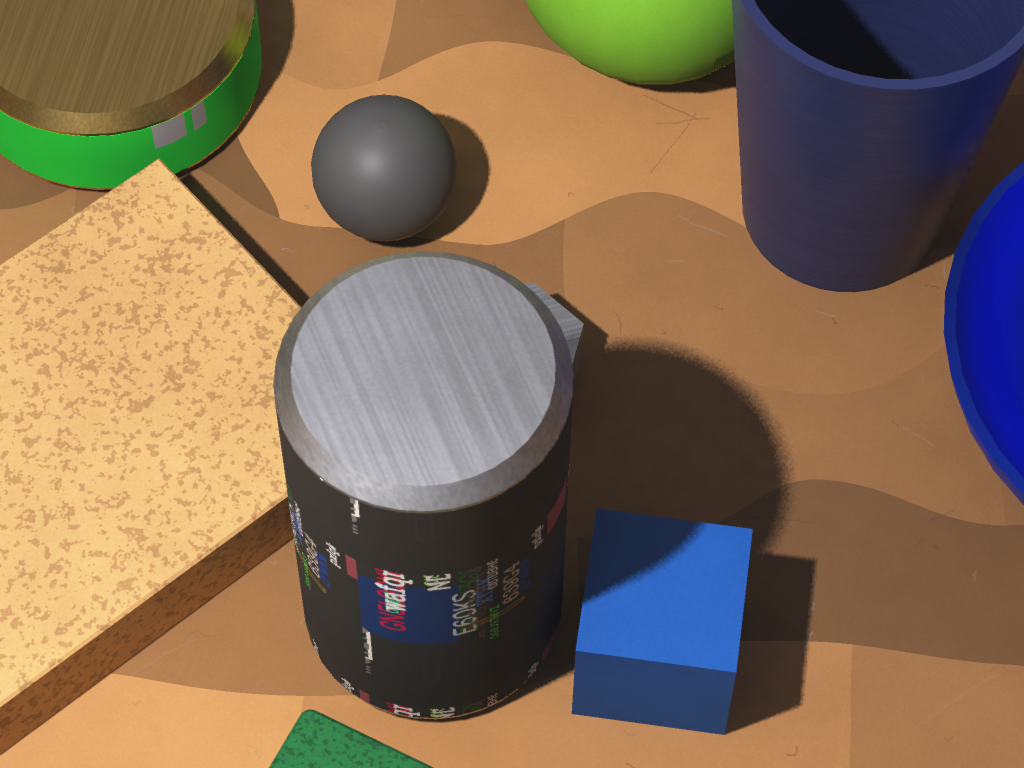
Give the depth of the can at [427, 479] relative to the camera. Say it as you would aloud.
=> Fifty-nine centimetres
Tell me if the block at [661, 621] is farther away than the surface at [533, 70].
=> Nope
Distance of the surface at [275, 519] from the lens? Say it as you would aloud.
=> Seventy centimetres
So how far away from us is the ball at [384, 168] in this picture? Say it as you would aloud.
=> Seventy-three centimetres
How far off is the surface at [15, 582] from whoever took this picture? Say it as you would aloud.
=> Sixty-nine centimetres
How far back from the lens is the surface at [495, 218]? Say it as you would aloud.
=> Seventy-seven centimetres
